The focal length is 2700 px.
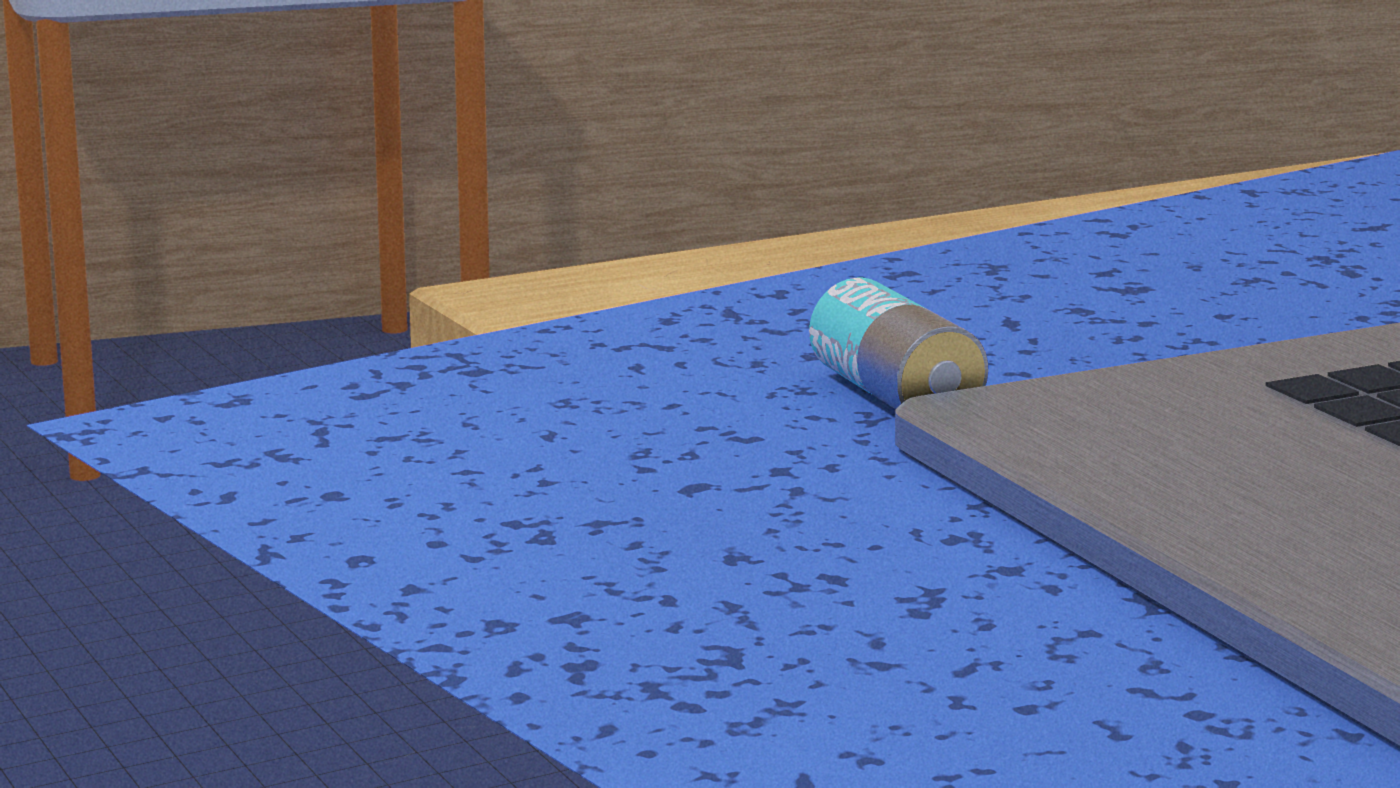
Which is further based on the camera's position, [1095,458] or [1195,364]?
[1195,364]

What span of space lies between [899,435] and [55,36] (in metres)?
1.88

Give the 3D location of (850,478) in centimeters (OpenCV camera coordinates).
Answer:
(3.6, 2.0, 63.8)

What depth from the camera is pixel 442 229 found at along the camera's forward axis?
3.05m

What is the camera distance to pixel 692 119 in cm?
310.5

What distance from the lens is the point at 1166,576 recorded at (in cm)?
55.6

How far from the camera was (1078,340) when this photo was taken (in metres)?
0.75

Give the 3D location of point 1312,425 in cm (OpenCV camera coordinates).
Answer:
(14.5, 0.7, 63.8)

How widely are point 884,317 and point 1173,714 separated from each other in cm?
19.2

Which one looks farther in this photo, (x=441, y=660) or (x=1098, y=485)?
(x=1098, y=485)

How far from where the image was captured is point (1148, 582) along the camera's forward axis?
56.3 centimetres

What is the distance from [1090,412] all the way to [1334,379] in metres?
0.07

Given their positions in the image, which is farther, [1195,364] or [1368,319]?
[1368,319]

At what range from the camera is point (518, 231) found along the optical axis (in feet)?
10.10

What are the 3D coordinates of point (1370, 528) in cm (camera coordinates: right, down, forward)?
(14.2, 2.9, 57.3)

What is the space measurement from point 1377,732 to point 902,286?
1.046 feet

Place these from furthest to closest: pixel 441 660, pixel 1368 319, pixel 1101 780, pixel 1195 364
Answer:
pixel 1368 319
pixel 1195 364
pixel 441 660
pixel 1101 780

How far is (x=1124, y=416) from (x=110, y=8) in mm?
1893

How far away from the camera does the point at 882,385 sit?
67.3 centimetres

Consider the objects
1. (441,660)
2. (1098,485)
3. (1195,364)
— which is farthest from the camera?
(1195,364)

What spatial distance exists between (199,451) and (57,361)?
90.31 inches

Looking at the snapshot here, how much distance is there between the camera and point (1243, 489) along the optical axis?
59.6cm

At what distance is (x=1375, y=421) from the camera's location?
25.18 inches
